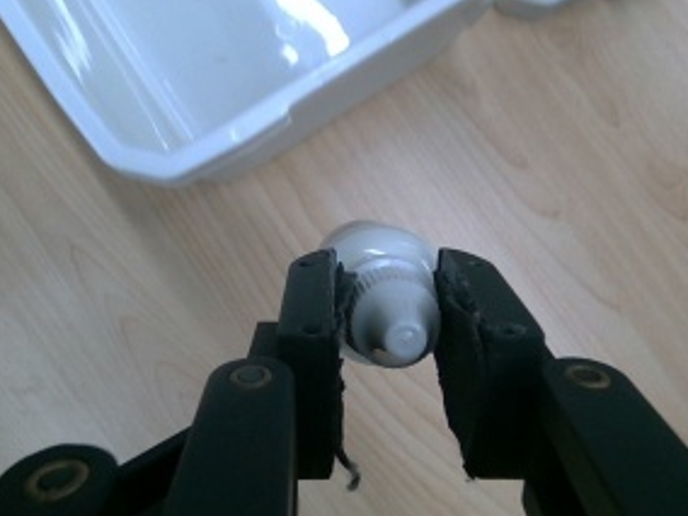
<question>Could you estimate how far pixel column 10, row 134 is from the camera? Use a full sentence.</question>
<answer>The photo places pixel column 10, row 134 at a depth of 0.268 meters.</answer>
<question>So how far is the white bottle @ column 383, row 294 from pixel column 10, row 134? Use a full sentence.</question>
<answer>The estimated distance from pixel column 10, row 134 to the white bottle @ column 383, row 294 is 0.255 meters.</answer>
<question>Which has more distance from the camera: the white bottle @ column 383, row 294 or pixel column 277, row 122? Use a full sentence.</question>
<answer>Looking at pixel column 277, row 122 and the white bottle @ column 383, row 294, the one further back is pixel column 277, row 122.</answer>
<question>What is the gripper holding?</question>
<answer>It is holding a small whitish bottle with a tapered cap.</answer>
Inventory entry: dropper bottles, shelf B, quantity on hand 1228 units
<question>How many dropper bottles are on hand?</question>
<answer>There are 1228 units on hand.</answer>
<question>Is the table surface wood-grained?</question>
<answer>Yes, it has a wood grain.</answer>
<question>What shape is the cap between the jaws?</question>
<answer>It is a cone with a blunt, rounded tip.</answer>
